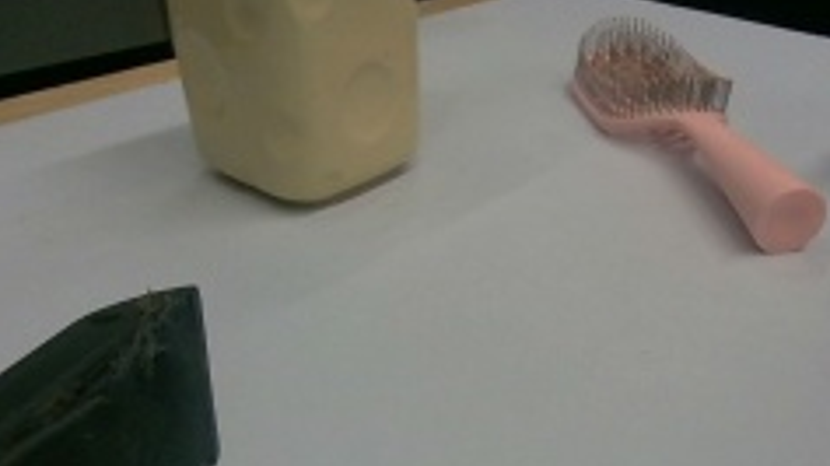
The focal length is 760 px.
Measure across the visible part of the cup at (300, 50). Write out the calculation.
True size ≈ 9.8 cm
Edges: (176, 53), (414, 48)
Size in the image = √((414 − 176)² + (53 − 48)²) = 238 px
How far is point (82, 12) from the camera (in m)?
1.597
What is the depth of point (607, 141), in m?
0.404
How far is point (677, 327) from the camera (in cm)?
26.8
